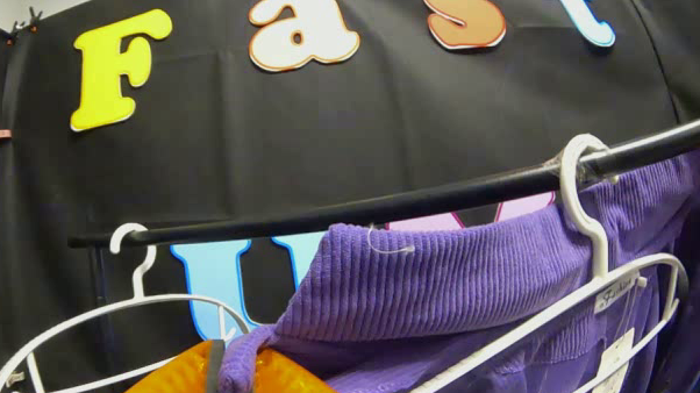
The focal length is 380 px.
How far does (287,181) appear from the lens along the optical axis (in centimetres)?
70.1

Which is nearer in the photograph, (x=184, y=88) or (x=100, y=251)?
(x=100, y=251)

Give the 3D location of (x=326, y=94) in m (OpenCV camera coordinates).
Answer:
(-0.041, -0.228, 0.717)

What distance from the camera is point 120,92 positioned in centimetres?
69.0

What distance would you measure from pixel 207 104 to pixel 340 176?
0.321 m

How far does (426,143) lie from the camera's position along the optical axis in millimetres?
716

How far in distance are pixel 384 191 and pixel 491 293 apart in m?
0.558

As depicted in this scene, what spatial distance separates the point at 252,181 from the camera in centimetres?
69.7

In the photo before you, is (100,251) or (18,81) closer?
(100,251)

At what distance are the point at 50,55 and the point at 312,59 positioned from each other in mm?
722

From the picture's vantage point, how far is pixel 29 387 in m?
0.586

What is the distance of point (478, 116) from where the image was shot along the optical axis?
2.371 ft

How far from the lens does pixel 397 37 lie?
735 millimetres

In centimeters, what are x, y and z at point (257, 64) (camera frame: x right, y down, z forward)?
(-18.2, -31.4, 71.6)

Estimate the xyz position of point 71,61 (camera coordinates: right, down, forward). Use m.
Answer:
(-0.688, -0.396, 0.690)

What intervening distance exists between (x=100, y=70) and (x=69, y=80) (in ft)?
0.340

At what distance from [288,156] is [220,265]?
0.272 metres

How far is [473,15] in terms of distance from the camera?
742 mm

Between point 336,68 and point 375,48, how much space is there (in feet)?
0.328

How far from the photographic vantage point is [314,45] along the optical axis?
0.726 meters
